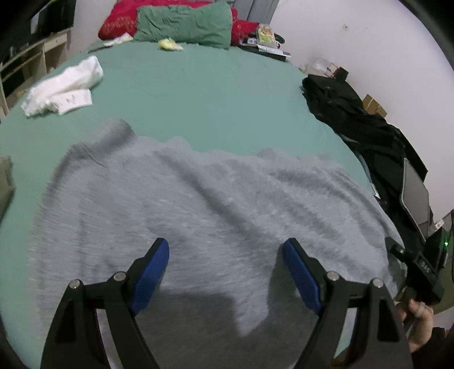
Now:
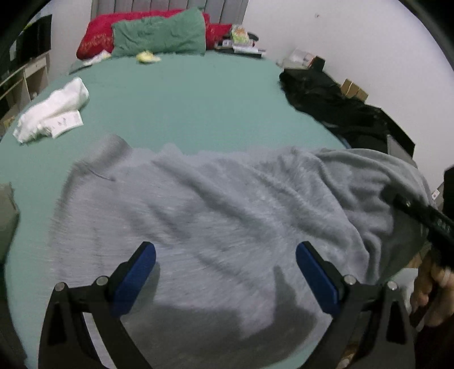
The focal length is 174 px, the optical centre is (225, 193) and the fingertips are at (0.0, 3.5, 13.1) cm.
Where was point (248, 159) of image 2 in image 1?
[265, 165]
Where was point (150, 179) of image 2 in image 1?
[150, 171]
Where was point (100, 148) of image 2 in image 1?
[102, 132]
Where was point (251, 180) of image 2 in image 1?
[263, 189]
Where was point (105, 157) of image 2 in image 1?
[106, 142]
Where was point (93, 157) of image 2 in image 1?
[94, 140]
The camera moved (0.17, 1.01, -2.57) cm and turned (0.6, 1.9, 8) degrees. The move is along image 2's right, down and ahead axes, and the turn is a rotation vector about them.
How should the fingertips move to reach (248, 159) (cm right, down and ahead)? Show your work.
Same point in image 1: (265, 165)
Lens distortion: small
With the camera's turn undone = (265, 165) rotated by (-0.6, -1.9, -8) degrees = (255, 162)
Disparity in x = 255 − 248 = 7 px, too small to triangulate
Depth by eye ≈ 26.7 cm
Right of the camera ≈ 3.7 cm
Down from the camera ≈ -5.3 cm
Offset = (right, down, depth) − fingertips = (3.7, -5.3, 26.7) − (0.0, 3.5, 13.1) = (3.7, -8.8, 13.6) cm
Between the fingers? no
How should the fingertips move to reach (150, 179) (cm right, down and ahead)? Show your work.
Same point in image 1: (150, 171)
Lens distortion: small
With the camera's turn undone = (150, 171) rotated by (-0.6, -1.9, -8) degrees = (141, 184)
Disparity in x = 141 − 150 = -9 px, too small to triangulate
Depth by eye ≈ 21.2 cm
Right of the camera ≈ -9.8 cm
Down from the camera ≈ -1.8 cm
Offset = (right, down, depth) − fingertips = (-9.8, -1.8, 21.2) − (0.0, 3.5, 13.1) = (-9.8, -5.3, 8.1) cm
Between the fingers? no
